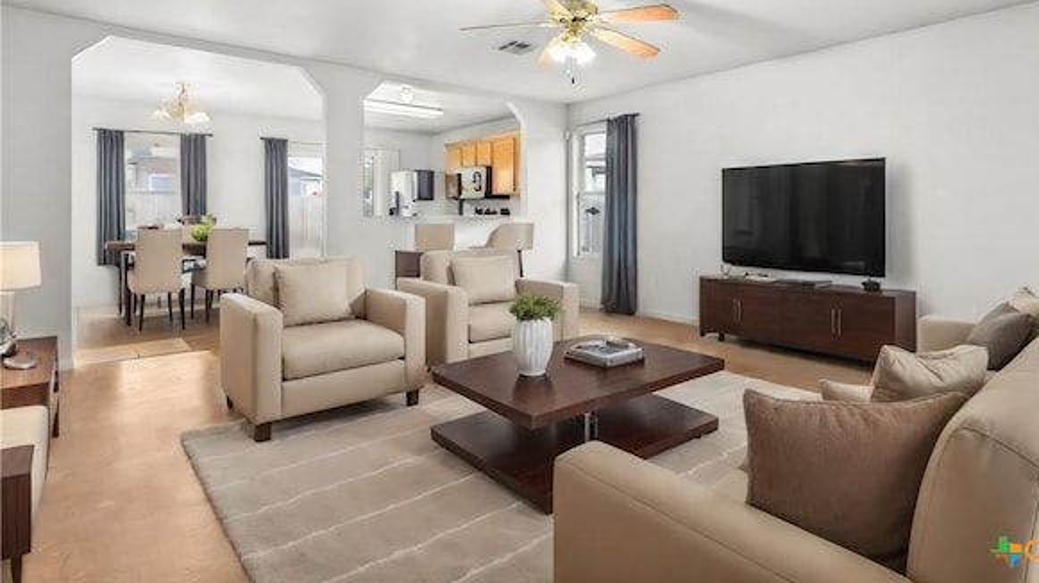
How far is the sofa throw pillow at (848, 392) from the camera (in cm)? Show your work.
Endpoints: (819, 389), (871, 393)
Actual span: about 16.3 cm
Apparent span = sqrt((871 - 819)^2 + (393 - 389)^2) = 52 px
Focal length: about 600 px
Distance = focal length * actual span / apparent span = 600 * 16.3 / 52 = 188.1 cm
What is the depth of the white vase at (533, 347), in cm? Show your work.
Endpoints: (533, 319), (533, 376)
Actual span: about 26.7 cm
Apparent span = 376 - 319 = 57 px
Distance = focal length * actual span / apparent span = 600 * 26.7 / 57 = 281.1 cm
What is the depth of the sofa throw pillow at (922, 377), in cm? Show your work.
Endpoints: (873, 374), (988, 372)
Actual span: about 26.9 cm
Apparent span = sqrt((988 - 873)^2 + (374 - 372)^2) = 115 px
Distance = focal length * actual span / apparent span = 600 * 26.9 / 115 = 140.3 cm
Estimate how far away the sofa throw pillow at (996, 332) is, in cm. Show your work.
Endpoints: (988, 365), (1035, 323)
Actual span: about 24.2 cm
Apparent span = sqrt((1035 - 988)^2 + (365 - 323)^2) = 63 px
Distance = focal length * actual span / apparent span = 600 * 24.2 / 63 = 230.5 cm
